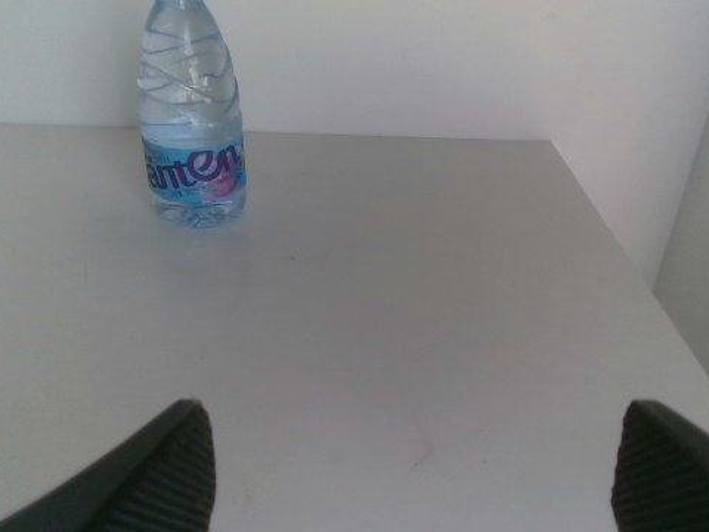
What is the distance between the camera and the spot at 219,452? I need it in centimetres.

30.1 centimetres.

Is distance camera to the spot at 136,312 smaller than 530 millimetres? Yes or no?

Yes.

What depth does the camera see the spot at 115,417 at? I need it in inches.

12.5 inches.

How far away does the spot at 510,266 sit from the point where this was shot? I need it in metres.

0.452 metres.

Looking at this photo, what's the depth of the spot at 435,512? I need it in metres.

0.275 metres.

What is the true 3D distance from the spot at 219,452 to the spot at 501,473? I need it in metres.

0.126 metres.

